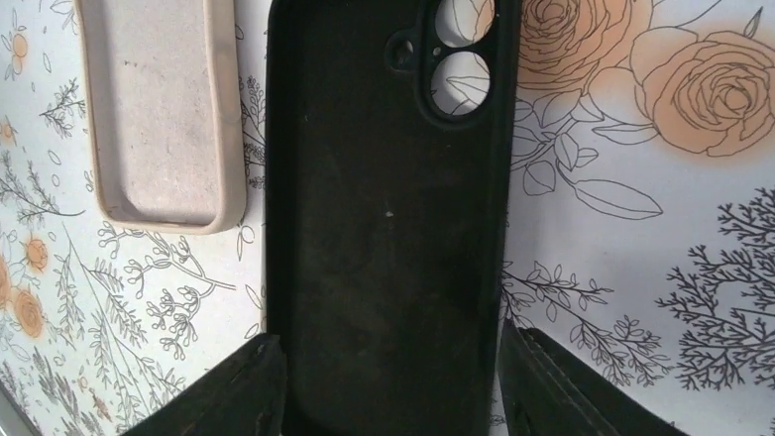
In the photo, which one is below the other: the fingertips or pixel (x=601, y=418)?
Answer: Pixel (x=601, y=418)
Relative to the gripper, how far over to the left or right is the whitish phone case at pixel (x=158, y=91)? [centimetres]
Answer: Left by 9.8 centimetres
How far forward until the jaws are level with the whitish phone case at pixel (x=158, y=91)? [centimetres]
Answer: Approximately 9.9 centimetres
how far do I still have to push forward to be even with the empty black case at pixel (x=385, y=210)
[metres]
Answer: Approximately 0.044 metres
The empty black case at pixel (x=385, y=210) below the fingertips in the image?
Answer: No
